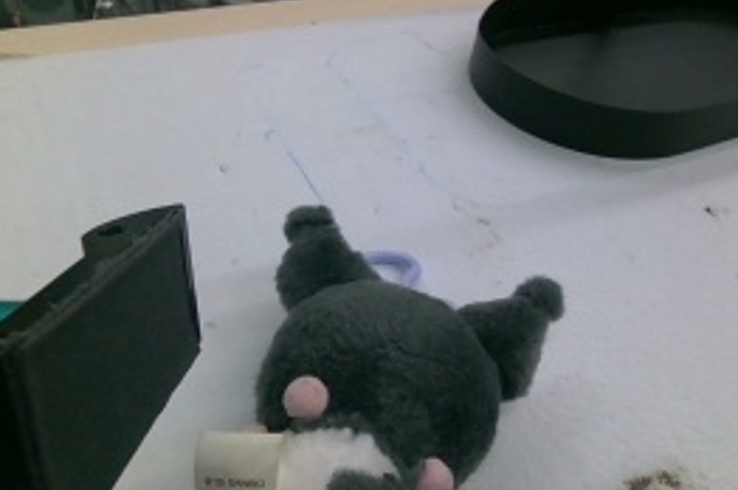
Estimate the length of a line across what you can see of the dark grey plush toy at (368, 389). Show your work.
Physical size ≈ 6.3 cm
Edges: (267, 357), (495, 429)
Apparent size = √((495 − 267)² + (429 − 357)²) = 239 px
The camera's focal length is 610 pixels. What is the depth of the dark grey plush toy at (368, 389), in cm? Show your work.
Depth = focal length × physical size / apparent size = 610 × 6.3 / 239 = 16.1 cm
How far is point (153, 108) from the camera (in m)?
0.318
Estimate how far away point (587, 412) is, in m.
0.206
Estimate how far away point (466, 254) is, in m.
0.258
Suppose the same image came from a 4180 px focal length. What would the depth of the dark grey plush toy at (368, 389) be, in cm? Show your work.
Depth = focal length × physical size / apparent size = 4180 × 6.3 / 239 = 110.2 cm
